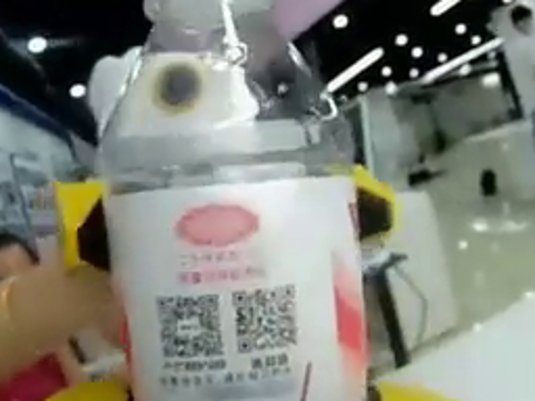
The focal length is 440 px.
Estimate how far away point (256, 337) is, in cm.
7.8
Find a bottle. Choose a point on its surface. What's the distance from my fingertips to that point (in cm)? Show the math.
Where the fingertips would meet: at (292, 369), depth: about 12.8 cm
Bottle: at (224, 157), depth: about 8.0 cm
Ahead = object depth - fingertip depth = 8.0 - 12.8 = -4.8 cm
Right of the fingertips: about -1.7 cm
Down from the fingertips: about -6.1 cm
Distance = sqrt(ahead^2 + right^2 + down^2) = sqrt((-4.8)^2 + (-1.7)^2 + (-6.1)^2) = 7.9 cm
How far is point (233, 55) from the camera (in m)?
0.090
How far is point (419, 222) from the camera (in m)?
2.017
